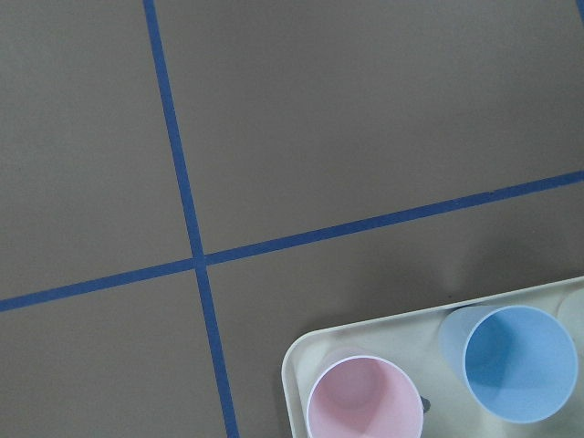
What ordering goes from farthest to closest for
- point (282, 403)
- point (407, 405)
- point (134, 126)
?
point (134, 126), point (282, 403), point (407, 405)

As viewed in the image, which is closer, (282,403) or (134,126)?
(282,403)

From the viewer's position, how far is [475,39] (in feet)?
1.277

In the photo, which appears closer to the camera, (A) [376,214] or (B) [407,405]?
(B) [407,405]

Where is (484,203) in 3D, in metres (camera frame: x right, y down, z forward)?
(0.170, -0.016, 0.374)

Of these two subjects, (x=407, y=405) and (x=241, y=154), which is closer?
(x=407, y=405)

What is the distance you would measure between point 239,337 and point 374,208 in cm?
16.2

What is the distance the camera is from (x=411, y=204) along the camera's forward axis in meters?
0.375

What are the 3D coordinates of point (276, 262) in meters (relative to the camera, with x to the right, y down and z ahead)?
(-0.014, 0.036, 0.370)

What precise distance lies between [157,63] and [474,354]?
37.9 centimetres

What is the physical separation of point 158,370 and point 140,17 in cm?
31.8

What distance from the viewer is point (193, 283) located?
36.9 cm

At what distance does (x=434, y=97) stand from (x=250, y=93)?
0.547ft

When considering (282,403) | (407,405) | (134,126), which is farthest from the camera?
(134,126)

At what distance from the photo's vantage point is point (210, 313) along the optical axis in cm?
36.6

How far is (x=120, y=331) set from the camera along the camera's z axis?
1.197ft

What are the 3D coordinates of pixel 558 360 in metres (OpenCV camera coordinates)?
(0.187, 0.098, 0.296)

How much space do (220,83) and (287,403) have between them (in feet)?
0.931

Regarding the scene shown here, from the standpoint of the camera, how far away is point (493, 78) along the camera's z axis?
38.6 cm

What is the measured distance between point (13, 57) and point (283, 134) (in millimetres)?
260

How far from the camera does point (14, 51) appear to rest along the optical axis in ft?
1.277

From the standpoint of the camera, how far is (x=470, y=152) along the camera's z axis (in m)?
0.379

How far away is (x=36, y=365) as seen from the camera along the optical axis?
0.362 m
